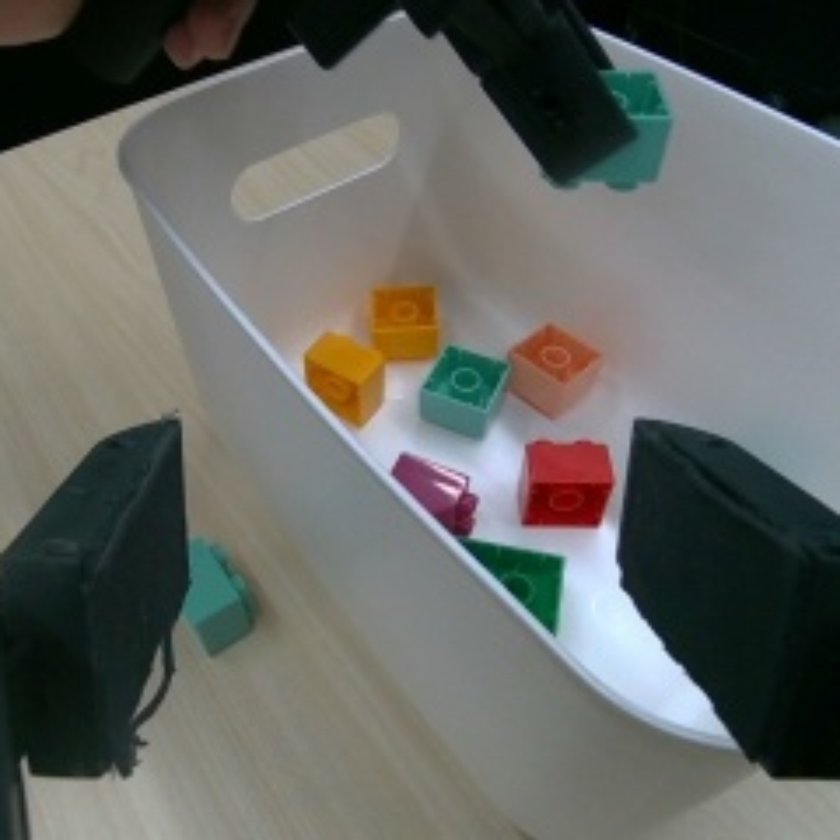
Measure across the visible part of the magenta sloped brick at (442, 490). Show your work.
Real size ≈ 3.8 cm
Opposite edges: (401, 455), (475, 519)
Size in the image = √((475 − 401)² + (519 − 455)²) = 98 px
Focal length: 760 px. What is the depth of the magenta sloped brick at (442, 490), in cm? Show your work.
Depth = focal length × real size ÷ size in the image = 760 × 3.8 ÷ 98 = 29.5 cm
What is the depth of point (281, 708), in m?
0.278
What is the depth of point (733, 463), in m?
0.085
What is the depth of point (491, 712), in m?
0.188
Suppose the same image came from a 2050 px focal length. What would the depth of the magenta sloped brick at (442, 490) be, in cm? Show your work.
Depth = focal length × real size ÷ size in the image = 2050 × 3.8 ÷ 98 = 79.5 cm
